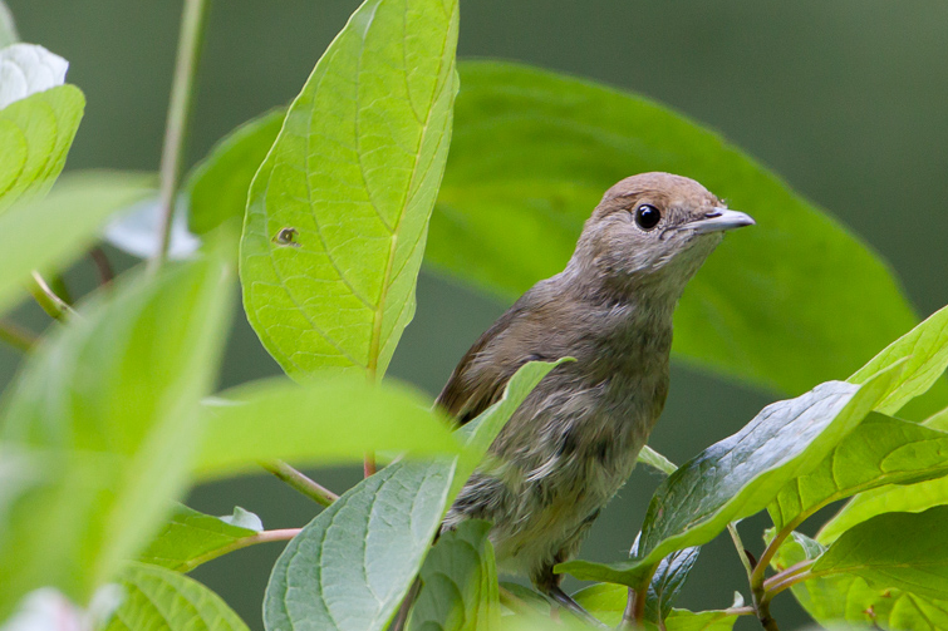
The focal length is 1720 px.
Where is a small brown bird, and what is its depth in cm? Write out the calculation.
Position in the image: (588, 388)
Endpoints: (499, 565), (673, 176)
Span in pixels = √((673 - 499)² + (565 - 176)²) = 426 px
True span ≈ 8.7 cm
Distance = focal length · true span / span in pixels = 1720 · 8.7 / 426 = 35.1 cm
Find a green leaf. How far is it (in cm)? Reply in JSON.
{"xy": [627, 134], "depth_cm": 32.4}
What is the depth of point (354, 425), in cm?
18.0
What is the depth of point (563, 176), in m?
0.330
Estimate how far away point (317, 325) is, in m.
0.238
